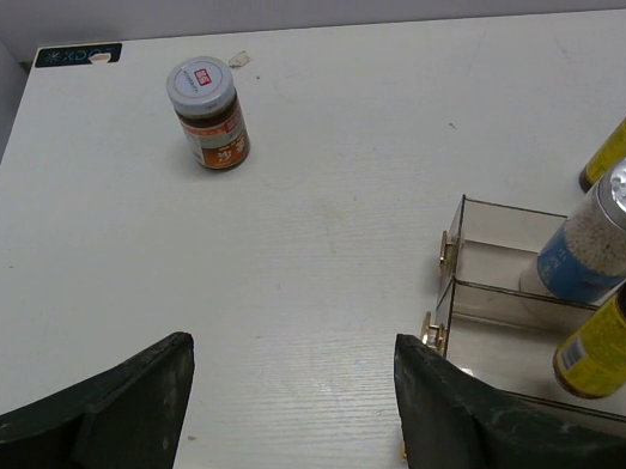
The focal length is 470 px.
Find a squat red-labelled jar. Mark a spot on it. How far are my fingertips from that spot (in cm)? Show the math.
Where the fingertips would meet: pixel (291, 344), depth ≈ 14.9 cm
Squat red-labelled jar: pixel (201, 89), depth ≈ 42.3 cm
Ahead = object depth - fingertip depth = 42.3 - 14.9 = 27.4 cm
Right of the fingertips ≈ -9.1 cm
Down from the fingertips ≈ -20.0 cm
Total distance = √(ahead² + right² + down²) = √(27.4² + (-9.1)² + (-20.0)²) = 35.1 cm
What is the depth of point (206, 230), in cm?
47.2
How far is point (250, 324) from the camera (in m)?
0.427
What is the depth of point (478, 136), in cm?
49.7
